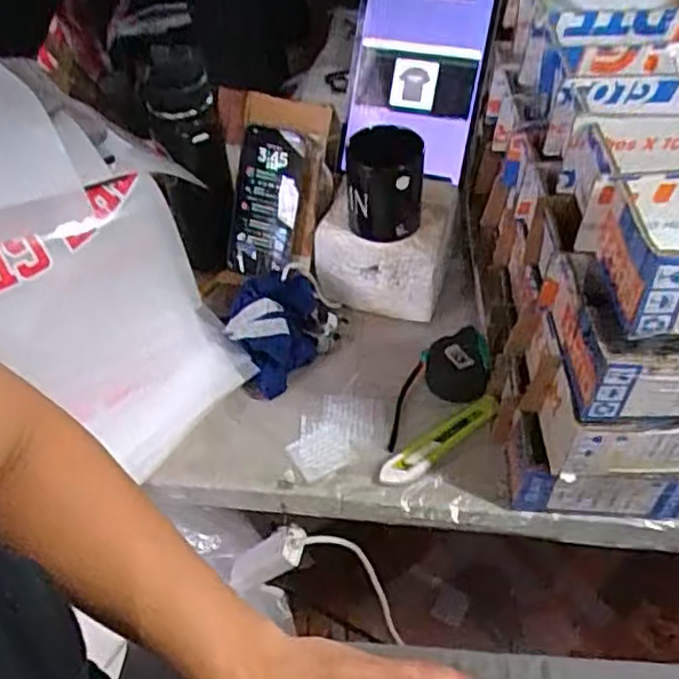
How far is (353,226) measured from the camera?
0.803 metres

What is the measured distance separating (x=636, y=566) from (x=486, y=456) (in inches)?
33.00

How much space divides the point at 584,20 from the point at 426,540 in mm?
1049

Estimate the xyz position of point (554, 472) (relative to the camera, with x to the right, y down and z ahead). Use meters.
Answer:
(0.190, 0.117, 0.620)

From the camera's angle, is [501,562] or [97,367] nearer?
[97,367]

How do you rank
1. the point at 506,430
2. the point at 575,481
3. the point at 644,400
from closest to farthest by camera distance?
the point at 644,400 < the point at 575,481 < the point at 506,430

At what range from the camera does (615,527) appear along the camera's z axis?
690 mm

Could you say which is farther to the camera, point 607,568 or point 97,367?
point 607,568

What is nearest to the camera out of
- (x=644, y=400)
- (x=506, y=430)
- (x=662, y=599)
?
(x=644, y=400)

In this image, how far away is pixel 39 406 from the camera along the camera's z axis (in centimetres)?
41.6

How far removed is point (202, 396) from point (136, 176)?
0.800ft

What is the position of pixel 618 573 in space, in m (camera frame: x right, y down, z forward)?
(0.553, 0.463, 1.393)

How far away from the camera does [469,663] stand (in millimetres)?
466

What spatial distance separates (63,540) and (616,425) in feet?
1.362

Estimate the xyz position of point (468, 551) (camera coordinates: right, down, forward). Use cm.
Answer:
(26.3, 43.4, 143.9)

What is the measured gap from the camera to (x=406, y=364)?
0.827 meters

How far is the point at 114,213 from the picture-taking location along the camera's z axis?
2.277 ft

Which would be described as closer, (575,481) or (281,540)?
(575,481)

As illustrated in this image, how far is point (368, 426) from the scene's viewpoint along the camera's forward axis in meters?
0.764

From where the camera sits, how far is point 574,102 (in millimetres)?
619

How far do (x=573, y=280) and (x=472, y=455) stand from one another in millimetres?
243

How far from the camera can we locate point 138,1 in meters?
2.270

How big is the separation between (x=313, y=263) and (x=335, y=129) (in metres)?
0.305
